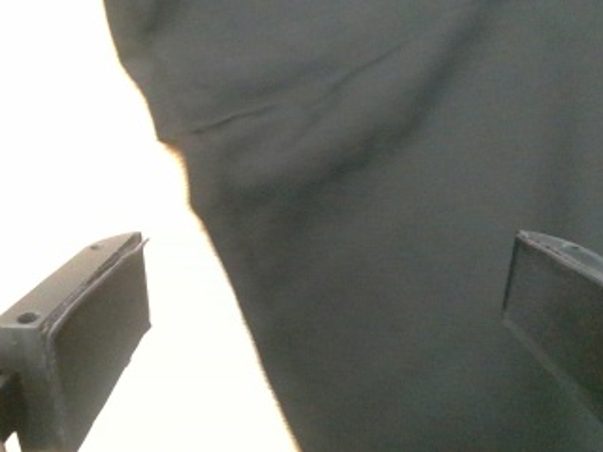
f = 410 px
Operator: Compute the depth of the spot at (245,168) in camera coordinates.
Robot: 161 mm
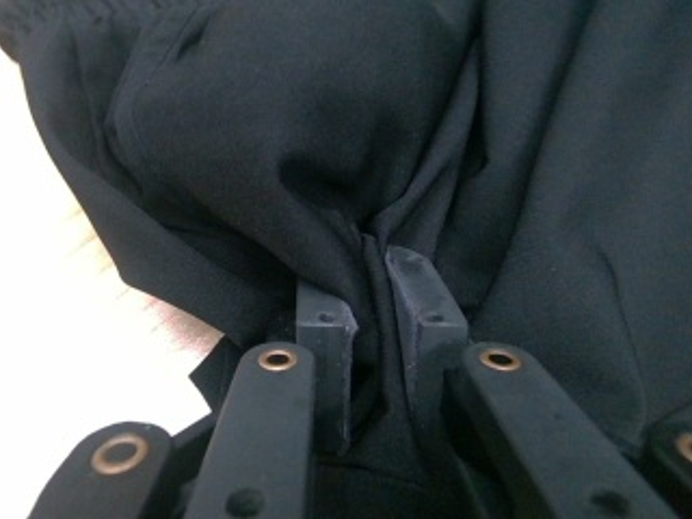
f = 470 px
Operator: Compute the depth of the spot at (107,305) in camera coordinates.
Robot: 134 mm
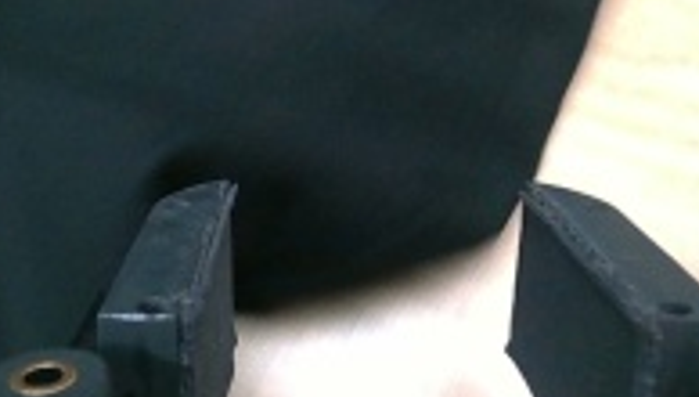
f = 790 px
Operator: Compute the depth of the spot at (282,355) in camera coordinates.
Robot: 149 mm
